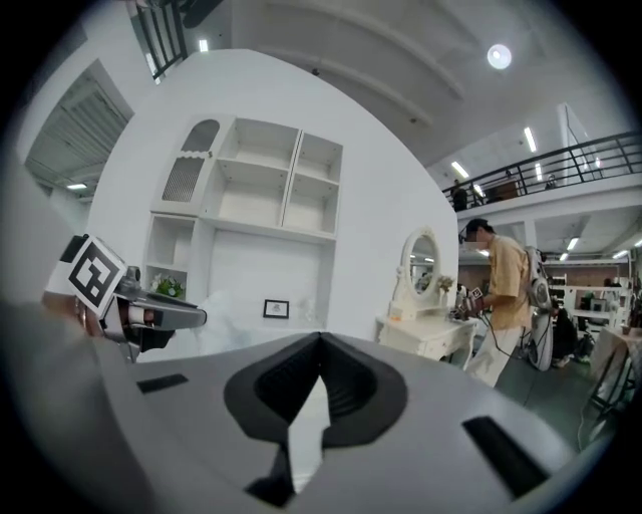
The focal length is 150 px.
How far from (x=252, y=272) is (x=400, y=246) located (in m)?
1.221

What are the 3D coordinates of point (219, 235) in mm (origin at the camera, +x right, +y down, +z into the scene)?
(-633, -136, 806)

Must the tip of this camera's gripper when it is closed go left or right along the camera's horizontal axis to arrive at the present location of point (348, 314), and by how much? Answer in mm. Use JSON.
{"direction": "right", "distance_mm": 192}

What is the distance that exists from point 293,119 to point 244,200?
2.610ft

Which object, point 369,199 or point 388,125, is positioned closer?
point 369,199

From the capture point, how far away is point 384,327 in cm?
108.2

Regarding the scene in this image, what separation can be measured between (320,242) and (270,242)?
0.314m

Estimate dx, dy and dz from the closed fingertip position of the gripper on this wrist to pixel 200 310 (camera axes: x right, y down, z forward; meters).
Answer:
(-0.175, 0.025, 0.073)

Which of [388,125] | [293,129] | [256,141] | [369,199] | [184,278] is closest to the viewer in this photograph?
[184,278]

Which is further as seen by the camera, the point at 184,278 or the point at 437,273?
the point at 437,273

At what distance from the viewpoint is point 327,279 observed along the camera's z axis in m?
0.833

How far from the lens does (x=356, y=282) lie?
1101 millimetres

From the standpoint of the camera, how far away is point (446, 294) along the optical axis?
1.342m

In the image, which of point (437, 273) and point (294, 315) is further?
point (437, 273)

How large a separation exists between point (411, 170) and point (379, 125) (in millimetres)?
609

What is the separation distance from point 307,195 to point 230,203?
1.646ft

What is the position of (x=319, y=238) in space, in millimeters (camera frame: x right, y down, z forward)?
(-22, -105, 808)

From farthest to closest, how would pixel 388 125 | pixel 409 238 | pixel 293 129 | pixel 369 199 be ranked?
pixel 388 125 → pixel 409 238 → pixel 369 199 → pixel 293 129

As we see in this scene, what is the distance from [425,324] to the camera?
39.55 inches

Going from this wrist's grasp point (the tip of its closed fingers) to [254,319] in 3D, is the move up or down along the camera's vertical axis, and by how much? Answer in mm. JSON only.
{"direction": "down", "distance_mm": 293}

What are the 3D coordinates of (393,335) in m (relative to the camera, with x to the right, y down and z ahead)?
(0.514, 0.573, 0.980)

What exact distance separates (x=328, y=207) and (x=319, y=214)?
10.3cm

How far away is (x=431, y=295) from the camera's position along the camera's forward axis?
1.369 meters

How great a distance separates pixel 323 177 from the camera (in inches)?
40.85

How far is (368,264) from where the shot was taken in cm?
114.2

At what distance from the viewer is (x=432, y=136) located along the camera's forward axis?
3401 mm

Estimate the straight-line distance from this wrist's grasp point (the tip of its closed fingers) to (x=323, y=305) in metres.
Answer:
0.769
